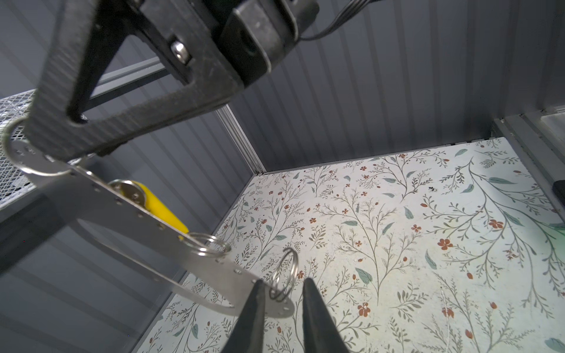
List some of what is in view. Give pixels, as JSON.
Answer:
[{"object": "wire ring", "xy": [289, 250]}]

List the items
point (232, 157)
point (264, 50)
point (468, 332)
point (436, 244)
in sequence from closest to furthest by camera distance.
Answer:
point (264, 50) → point (468, 332) → point (436, 244) → point (232, 157)

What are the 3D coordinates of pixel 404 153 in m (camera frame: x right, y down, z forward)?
(0.314, -0.056, 0.512)

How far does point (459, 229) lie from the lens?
326 millimetres

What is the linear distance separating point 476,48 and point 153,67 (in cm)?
76.7

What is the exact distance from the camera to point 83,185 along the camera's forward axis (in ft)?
0.276

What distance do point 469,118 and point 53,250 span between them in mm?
935

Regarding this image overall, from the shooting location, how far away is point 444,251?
0.311m

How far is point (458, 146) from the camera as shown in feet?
1.482

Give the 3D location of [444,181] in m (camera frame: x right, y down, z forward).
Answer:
(0.327, 0.010, 0.400)

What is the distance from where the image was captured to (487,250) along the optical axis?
28.8cm

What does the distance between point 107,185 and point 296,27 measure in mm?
99

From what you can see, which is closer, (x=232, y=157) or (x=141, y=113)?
(x=141, y=113)

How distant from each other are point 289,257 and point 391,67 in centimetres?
47.9

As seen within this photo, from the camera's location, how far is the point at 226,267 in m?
0.105

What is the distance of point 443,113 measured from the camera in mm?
491

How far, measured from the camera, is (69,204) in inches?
3.38

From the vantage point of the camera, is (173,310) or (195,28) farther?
(173,310)
